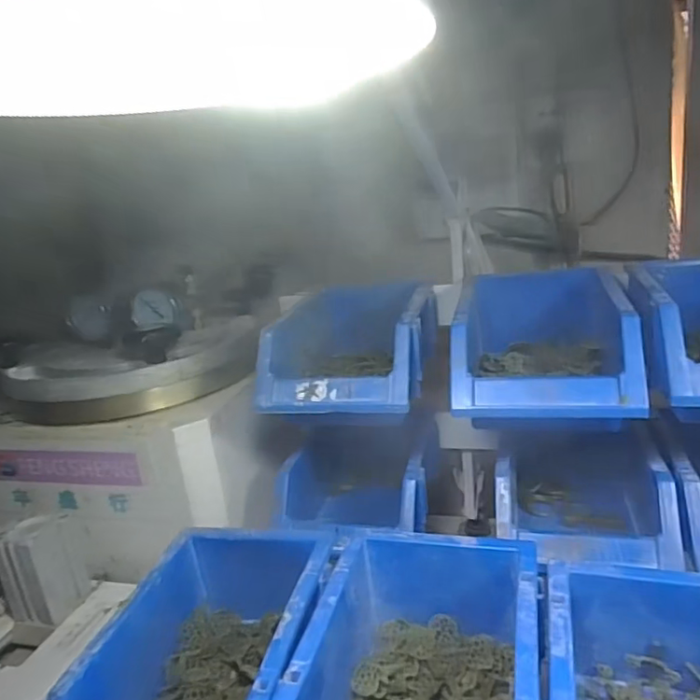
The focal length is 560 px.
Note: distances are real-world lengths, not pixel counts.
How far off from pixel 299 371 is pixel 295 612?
0.708 feet

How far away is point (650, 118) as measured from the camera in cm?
71.2

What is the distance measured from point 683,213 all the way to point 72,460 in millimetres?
795

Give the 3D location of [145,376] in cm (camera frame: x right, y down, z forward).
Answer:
(-17.8, 2.3, 48.2)

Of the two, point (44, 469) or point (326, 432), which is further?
point (326, 432)

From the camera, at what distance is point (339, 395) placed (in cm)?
41.3

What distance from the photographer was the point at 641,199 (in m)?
0.721

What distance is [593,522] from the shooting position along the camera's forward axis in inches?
18.58

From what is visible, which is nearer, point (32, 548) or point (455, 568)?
point (455, 568)

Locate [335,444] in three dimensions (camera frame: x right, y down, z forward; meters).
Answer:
(-0.015, 0.101, 0.590)

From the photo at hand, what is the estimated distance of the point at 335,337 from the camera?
0.556 meters

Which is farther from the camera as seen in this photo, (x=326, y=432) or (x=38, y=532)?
(x=326, y=432)

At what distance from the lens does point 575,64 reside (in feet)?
2.228

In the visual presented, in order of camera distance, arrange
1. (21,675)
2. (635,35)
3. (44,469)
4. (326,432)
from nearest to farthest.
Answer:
(21,675) < (44,469) < (326,432) < (635,35)

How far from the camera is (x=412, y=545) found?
37.2 centimetres

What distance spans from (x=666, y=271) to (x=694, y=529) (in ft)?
0.707

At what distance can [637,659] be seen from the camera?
326mm

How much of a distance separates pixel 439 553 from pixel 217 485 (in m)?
0.209

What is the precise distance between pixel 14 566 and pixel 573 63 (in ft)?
2.581

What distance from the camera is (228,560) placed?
0.439 m

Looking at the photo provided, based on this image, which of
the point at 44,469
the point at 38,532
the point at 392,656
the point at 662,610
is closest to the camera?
the point at 662,610

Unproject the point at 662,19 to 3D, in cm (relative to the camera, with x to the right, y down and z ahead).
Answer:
(38.0, -40.3, 67.7)

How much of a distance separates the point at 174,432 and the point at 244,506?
0.111m
